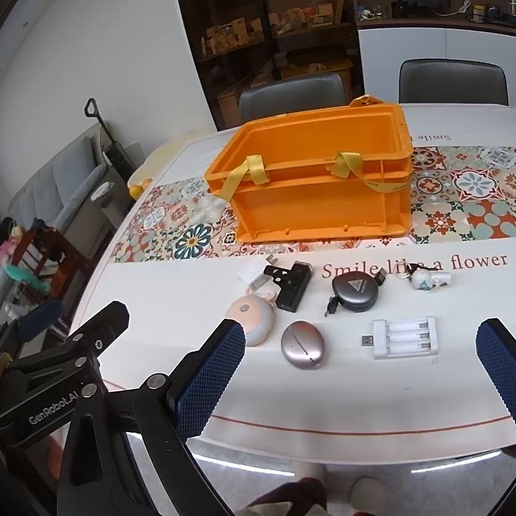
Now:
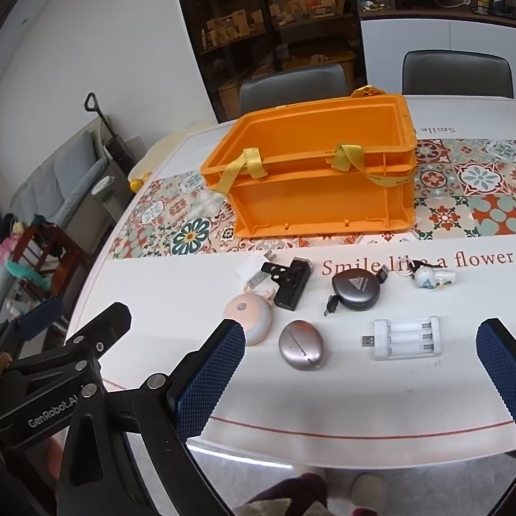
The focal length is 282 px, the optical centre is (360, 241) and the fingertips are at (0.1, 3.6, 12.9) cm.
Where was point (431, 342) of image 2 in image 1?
[428, 341]
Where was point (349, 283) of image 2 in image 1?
[349, 285]
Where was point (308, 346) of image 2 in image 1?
[310, 346]
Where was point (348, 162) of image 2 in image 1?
[347, 169]
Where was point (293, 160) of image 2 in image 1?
[294, 167]
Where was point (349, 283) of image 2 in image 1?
[349, 286]
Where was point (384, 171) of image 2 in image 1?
[381, 178]
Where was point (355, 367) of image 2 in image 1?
[354, 366]
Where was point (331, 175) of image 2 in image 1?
[330, 182]
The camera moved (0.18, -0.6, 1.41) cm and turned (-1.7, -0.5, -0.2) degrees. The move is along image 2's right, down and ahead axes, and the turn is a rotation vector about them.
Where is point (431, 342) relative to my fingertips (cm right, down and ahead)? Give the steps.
In image 1: (428, 341)
Lens distortion: small
Without the rotation = (428, 341) rotated by (1.7, 0.5, 0.2) degrees = (430, 332)
Shift in y = 332 - 342 = -10 px
Pixels from centre = 332 - 241 = 91 px
Depth = (focal length · move down - pixels from centre · move ahead) / shift = (282 · (-0.6) - 91 · 1.41) / (-10) = (-169.2 - 128.31) / (-10) = -297.51 / (-10) = 29.8 cm
Right of the camera ≈ 8.0 cm
Down from the camera ≈ 11.4 cm
From the fingertips = (right, down, depth) - fingertips = (8.0, 11.4, 29.8) - (0.1, 3.6, 12.9) = (7.9, 7.8, 16.9) cm
Between the fingers? no
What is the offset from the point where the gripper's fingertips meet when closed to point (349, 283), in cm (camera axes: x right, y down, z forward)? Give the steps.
In image 1: (349, 285)
Lens distortion: small
Without the rotation = (349, 285) rotated by (1.7, 0.5, 0.2) degrees = (351, 276)
Shift in y = 276 - 283 = -7 px, too small to triangulate
Depth ≈ 33.7 cm
Right of the camera = (x - centre x) · depth / focal length = (349 - 360) · 33.7 / 282 = -1.3 cm
Down from the camera = (y - centre y) · depth / focal length = (283 - 241) · 33.7 / 282 = 5.0 cm
From the fingertips = (right, down, depth) - fingertips = (-1.3, 5.0, 33.7) - (0.1, 3.6, 12.9) = (-1.4, 1.4, 20.8) cm
Between the fingers? no
